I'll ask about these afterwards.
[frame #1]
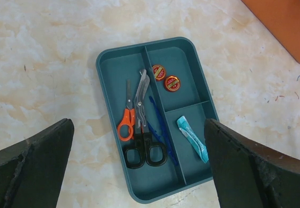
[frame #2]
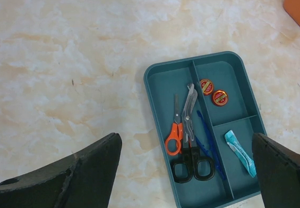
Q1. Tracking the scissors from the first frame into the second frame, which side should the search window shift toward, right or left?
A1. Right

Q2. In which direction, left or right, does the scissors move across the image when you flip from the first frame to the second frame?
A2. Right

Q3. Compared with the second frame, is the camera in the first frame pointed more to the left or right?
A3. Right

